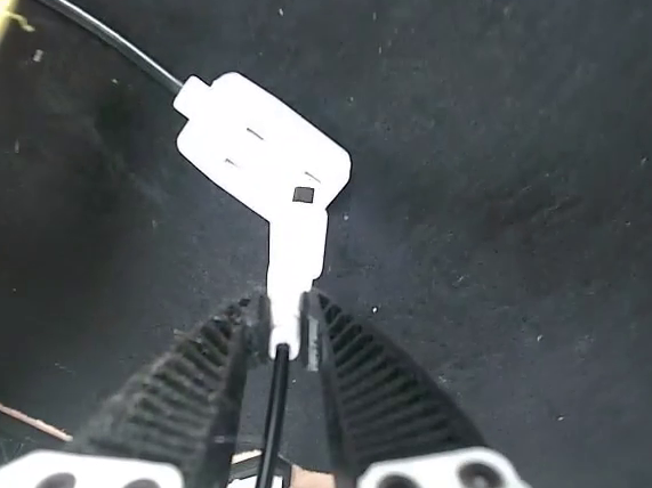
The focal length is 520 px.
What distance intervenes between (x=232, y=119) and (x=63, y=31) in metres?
0.061

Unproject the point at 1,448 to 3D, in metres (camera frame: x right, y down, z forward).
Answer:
(-0.146, 0.092, 0.231)

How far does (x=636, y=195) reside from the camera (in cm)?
17.6

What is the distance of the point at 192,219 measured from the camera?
18.4 centimetres

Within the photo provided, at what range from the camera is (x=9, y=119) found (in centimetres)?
16.9

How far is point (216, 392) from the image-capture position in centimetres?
9.2

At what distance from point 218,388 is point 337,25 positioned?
0.112 m

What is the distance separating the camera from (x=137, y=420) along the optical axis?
84 millimetres

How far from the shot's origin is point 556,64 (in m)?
0.158

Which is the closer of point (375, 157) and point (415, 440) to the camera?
point (415, 440)

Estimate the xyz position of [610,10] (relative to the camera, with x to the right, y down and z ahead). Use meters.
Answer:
(0.082, -0.067, 0.151)

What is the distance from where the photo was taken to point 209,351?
10.2cm

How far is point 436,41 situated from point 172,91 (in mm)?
83

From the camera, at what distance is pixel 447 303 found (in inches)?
7.74

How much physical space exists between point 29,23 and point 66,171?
4.8 centimetres

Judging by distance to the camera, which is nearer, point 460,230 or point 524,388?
point 460,230

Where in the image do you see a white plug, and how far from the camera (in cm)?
(295, 261), 12.0 cm

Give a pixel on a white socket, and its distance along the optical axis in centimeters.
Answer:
[254, 151], 15.3 centimeters

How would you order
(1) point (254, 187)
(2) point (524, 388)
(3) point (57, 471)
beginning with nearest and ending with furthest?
1. (3) point (57, 471)
2. (1) point (254, 187)
3. (2) point (524, 388)
